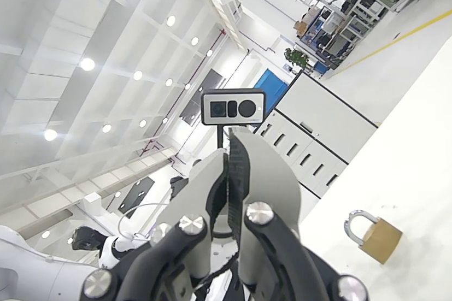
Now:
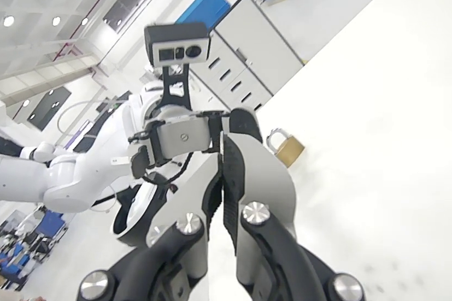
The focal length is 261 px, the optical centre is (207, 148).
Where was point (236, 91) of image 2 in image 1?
[306, 164]
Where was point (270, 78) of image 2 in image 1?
[341, 146]
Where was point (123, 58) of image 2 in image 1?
[197, 146]
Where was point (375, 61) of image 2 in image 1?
out of view
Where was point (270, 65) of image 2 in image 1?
[342, 133]
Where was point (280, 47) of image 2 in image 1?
[350, 114]
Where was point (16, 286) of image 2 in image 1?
out of view
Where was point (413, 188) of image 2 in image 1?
out of view
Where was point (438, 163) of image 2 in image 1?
out of view
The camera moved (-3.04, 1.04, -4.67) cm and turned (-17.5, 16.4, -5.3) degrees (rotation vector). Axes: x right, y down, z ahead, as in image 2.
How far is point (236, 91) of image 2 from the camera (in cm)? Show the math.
In image 1: (306, 164)
Lens distortion: small
Corrected for the turn = (306, 164) rotated by (17.5, -16.4, 5.3) degrees = (230, 90)
Parallax in x = 230 - 236 = -6 px, too small to triangulate
Estimated depth ≈ 225.3 cm
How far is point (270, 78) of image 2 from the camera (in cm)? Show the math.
In image 1: (341, 146)
Lens distortion: small
Corrected for the turn = (341, 146) rotated by (17.5, -16.4, 5.3) degrees = (263, 76)
Parallax in x = 263 - 270 = -7 px, too small to triangulate
Estimated depth ≈ 224.4 cm
